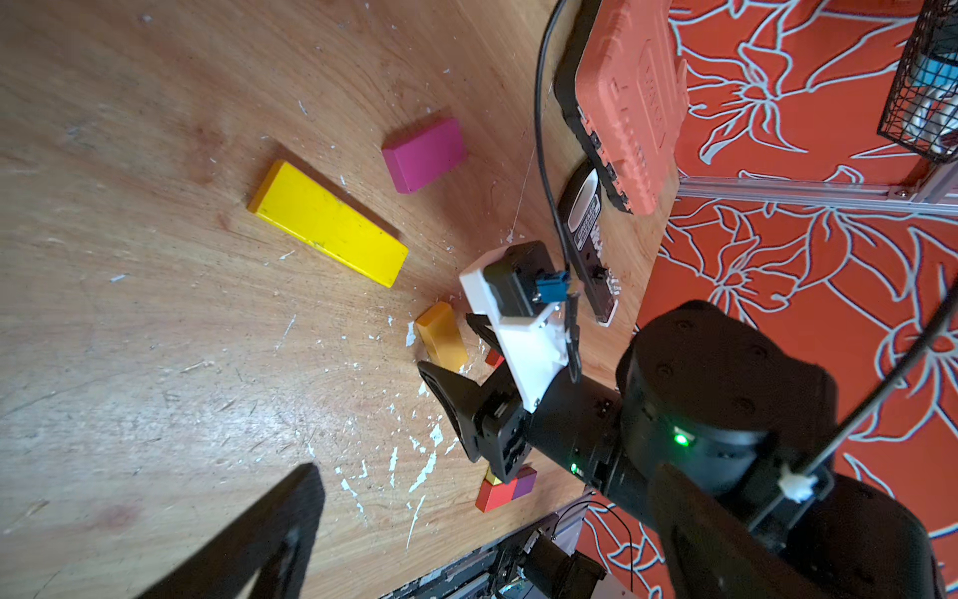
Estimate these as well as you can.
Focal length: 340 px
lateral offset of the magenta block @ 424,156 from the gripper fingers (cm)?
4.1 left
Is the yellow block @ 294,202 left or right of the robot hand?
left
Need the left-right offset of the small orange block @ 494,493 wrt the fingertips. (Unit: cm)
1.2 right
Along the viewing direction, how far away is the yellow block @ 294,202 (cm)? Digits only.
17.6
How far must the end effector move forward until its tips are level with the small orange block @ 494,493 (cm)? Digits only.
19.5
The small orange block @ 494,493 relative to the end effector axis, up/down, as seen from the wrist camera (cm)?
30.0 down
